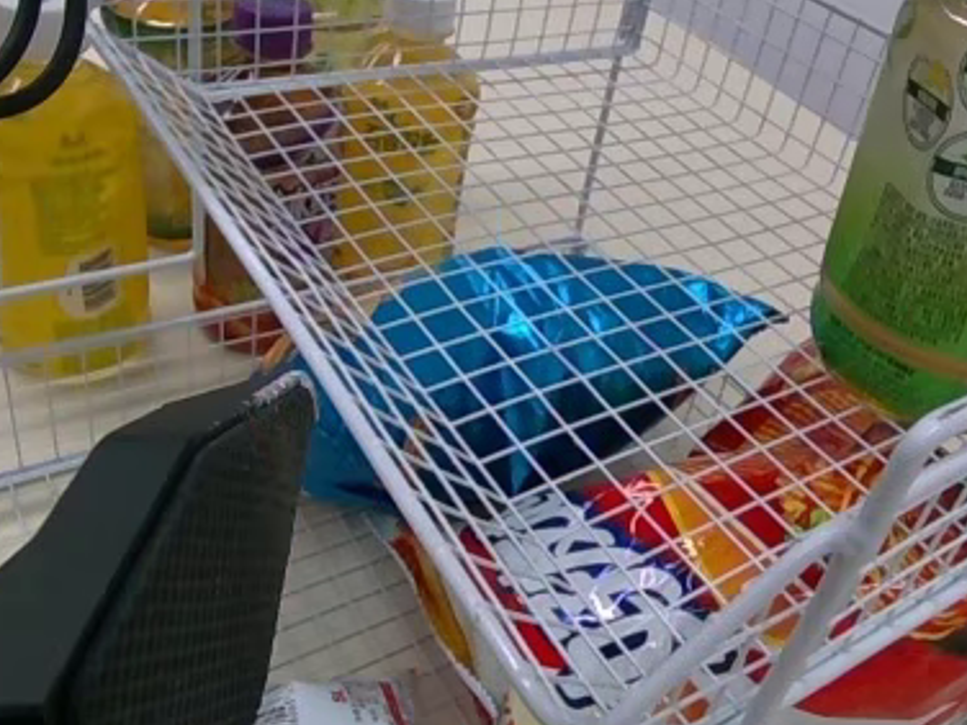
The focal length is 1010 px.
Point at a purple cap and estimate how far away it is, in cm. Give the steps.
Pixel: (273, 21)
Edge pixels: (232, 26), (309, 26)
Span in the image = 309 - 232 = 77 px
True span ≈ 2.5 cm
Depth = focal length · true span / span in the image = 1010 · 2.5 / 77 = 32.8 cm
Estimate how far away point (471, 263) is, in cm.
32.1
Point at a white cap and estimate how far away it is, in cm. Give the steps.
Pixel: (420, 8)
Edge pixels: (387, 0), (455, 9)
Span in the image = √((455 - 387)² + (9 - 0)²) = 69 px
True span ≈ 2.7 cm
Depth = focal length · true span / span in the image = 1010 · 2.7 / 69 = 39.5 cm
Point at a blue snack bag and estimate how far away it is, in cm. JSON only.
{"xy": [541, 332], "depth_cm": 31.5}
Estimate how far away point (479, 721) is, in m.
0.300
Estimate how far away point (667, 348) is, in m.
0.322
